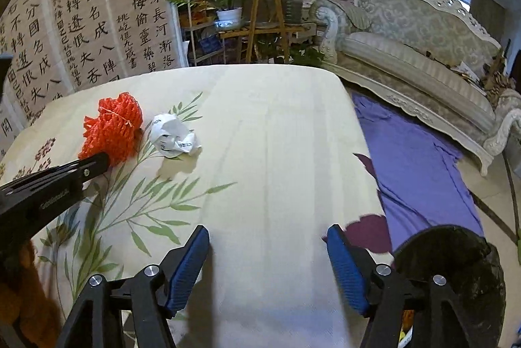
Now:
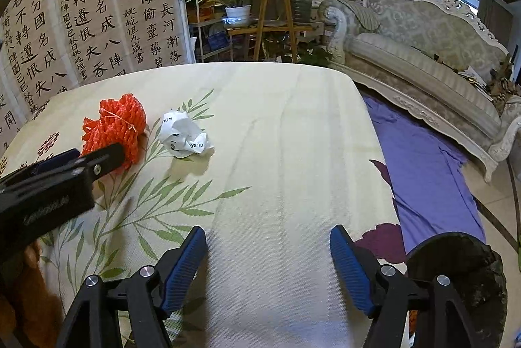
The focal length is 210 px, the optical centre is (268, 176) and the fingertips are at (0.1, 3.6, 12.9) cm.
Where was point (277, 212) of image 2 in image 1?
[262, 206]
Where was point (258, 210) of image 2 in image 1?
[243, 204]
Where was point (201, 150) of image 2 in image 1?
[189, 150]
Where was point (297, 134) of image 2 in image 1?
[282, 132]
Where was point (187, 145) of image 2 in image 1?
[176, 145]
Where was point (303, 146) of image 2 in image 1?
[287, 142]
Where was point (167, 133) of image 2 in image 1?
[157, 134]
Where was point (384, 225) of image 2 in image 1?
[369, 216]
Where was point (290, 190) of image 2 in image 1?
[276, 185]
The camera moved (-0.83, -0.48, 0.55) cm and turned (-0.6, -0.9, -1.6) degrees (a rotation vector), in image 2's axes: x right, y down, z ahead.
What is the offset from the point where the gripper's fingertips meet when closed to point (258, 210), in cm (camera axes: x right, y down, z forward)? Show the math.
Match in image 1: (243, 204)
Lens distortion: small
With the camera's turn undone = (243, 204) rotated by (0.6, 0.9, 1.6) degrees = (246, 201)
Disparity in x = 246 − 258 = -12 px
Pixels from centre = 246 − 268 = -22 px
Depth = (focal length × move right − pixels from centre × move ahead) / disparity = (210 × (-0.83) − (-22) × 0.55) / (-12) = (-174.3 − (-12.1)) / (-12) = -162.2 / (-12) = 13.5 cm
Right of the camera = (x − centre x) × depth / focal length = (258 − 268) × 13.5 / 210 = -0.6 cm
Down from the camera = (y − centre y) × depth / focal length = (210 − 176) × 13.5 / 210 = 2.2 cm
From the fingertips = (right, down, depth) − fingertips = (-0.6, 2.2, 13.5) − (0.1, 3.6, 12.9) = (-0.7, -1.4, 0.6) cm
Between the fingers? maybe
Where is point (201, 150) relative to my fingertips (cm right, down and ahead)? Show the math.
Match in image 1: (189, 150)
Lens distortion: small
With the camera's turn undone = (189, 150) rotated by (0.6, 0.9, 1.6) degrees = (193, 146)
Disparity in x = 193 − 201 = -8 px, too small to triangulate
Estimated depth ≈ 15.2 cm
Right of the camera ≈ -5.1 cm
Down from the camera ≈ -1.9 cm
From the fingertips = (right, down, depth) − fingertips = (-5.1, -1.9, 15.2) − (0.1, 3.6, 12.9) = (-5.2, -5.5, 2.3) cm
Between the fingers? no
